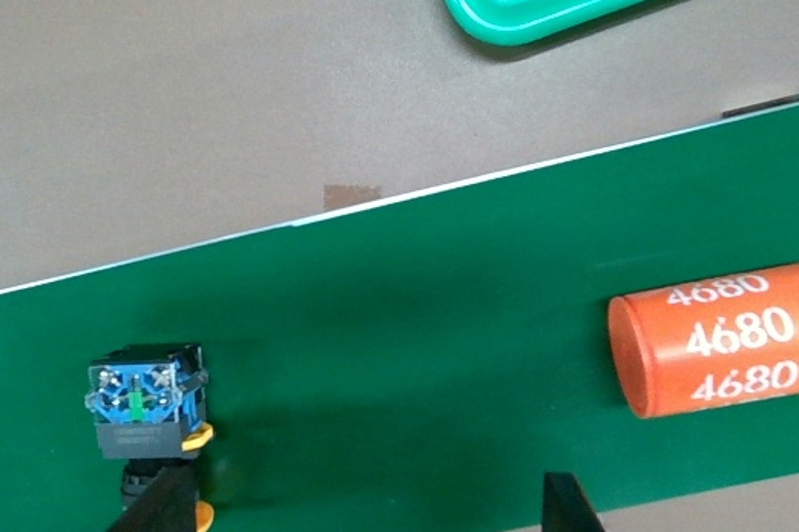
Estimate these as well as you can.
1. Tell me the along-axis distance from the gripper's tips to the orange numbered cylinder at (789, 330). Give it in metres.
Approx. 0.044 m.
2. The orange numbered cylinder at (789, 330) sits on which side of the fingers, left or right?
Easy: right.
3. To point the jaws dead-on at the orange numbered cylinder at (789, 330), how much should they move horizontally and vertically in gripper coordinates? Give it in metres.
It's 0.142 m right and 0.035 m up.
